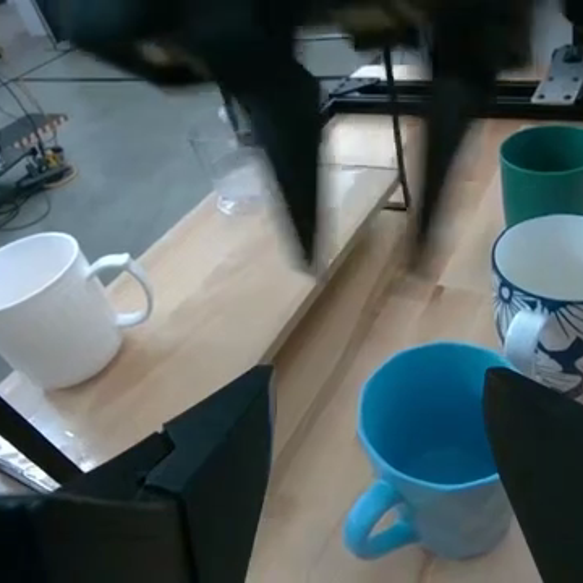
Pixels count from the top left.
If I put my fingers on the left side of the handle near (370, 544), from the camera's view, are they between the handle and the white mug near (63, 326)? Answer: yes
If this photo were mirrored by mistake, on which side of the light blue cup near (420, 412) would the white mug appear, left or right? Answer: right
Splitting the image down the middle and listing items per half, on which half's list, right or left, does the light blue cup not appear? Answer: left
